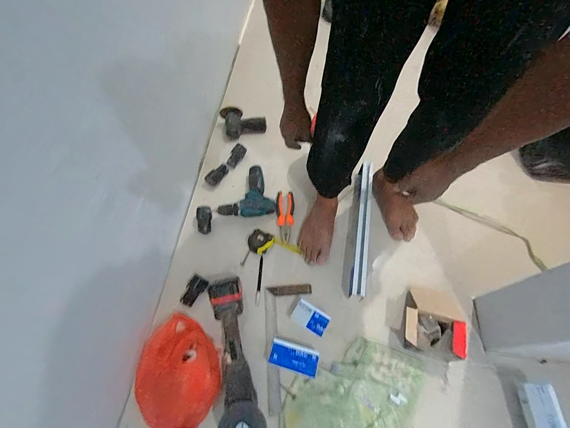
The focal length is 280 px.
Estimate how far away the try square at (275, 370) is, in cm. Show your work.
Opposite edges: (276, 285), (276, 415)
Actual size: about 34.0 cm
Apparent size = 415 - 285 = 130 px
Distance from the camera = focal length * actual size / apparent size = 280 * 34.0 / 130 = 73.2 cm
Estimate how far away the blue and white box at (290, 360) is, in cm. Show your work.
Opposite edges: (270, 349), (317, 366)
Actual size: about 12.5 cm
Apparent size = sqrt((317 - 270)^2 + (366 - 349)^2) = 50 px
Distance from the camera = focal length * actual size / apparent size = 280 * 12.5 / 50 = 70.0 cm
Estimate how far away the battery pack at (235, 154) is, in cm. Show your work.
Opposite edges: (243, 145), (229, 167)
Actual size: about 9.3 cm
Apparent size = sqrt((243 - 229)^2 + (167 - 145)^2) = 26 px
Distance from the camera = focal length * actual size / apparent size = 280 * 9.3 / 26 = 100.2 cm
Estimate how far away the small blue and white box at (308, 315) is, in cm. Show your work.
Opposite edges: (294, 306), (326, 328)
Actual size: about 10.3 cm
Apparent size = sqrt((326 - 294)^2 + (328 - 306)^2) = 39 px
Distance from the camera = focal length * actual size / apparent size = 280 * 10.3 / 39 = 73.9 cm
